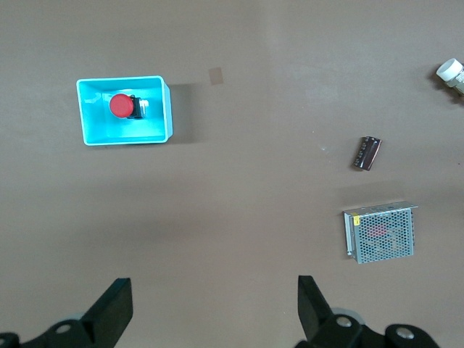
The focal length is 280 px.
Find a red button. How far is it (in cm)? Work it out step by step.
Position in the image: (121, 105)
Endpoints: (109, 105), (133, 105)
Apparent size = 133 - 109 = 24 px
Actual size ≈ 3.8 cm
Distance = focal length × actual size / apparent size = 280 × 3.8 / 24 = 44.3 cm
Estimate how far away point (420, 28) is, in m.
0.50
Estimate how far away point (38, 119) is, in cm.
53.7
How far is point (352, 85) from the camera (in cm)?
52.0
